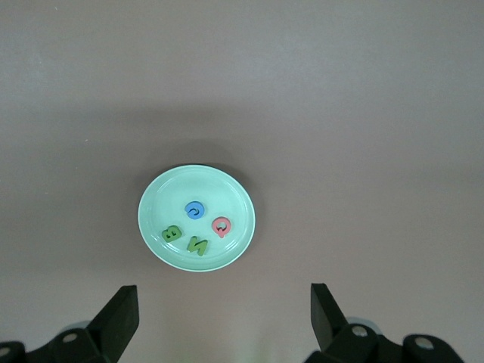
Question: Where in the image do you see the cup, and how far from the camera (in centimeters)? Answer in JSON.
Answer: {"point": null, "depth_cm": null}

Question: Am I, at my fingertips, closer than 74cm to the pale green plate at column 199, row 178? Answer in JSON.
Answer: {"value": true}

